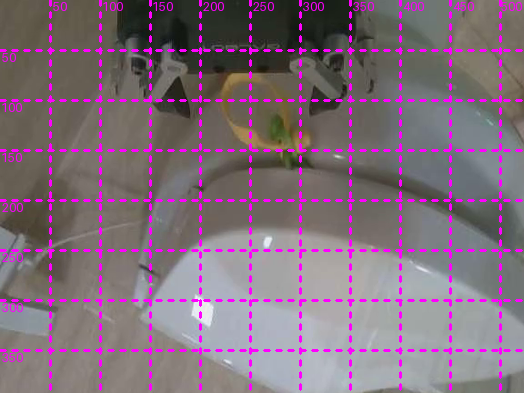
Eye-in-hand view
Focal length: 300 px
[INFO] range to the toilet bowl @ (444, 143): 0.229 m
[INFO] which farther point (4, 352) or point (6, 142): Point (4, 352)
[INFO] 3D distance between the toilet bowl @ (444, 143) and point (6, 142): 0.611 m
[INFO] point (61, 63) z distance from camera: 0.523 m
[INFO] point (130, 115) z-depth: 0.757 m
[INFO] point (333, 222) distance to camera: 0.218 m
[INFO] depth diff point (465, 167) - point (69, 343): -0.468 m
